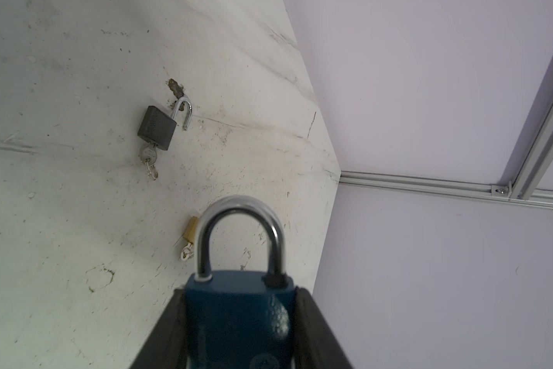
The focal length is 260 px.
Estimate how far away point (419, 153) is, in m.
0.632
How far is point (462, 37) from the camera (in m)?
0.401
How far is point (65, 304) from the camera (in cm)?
19.6
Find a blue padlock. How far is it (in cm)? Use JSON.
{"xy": [239, 303], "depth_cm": 8.0}
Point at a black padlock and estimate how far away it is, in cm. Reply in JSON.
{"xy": [157, 126], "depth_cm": 23.9}
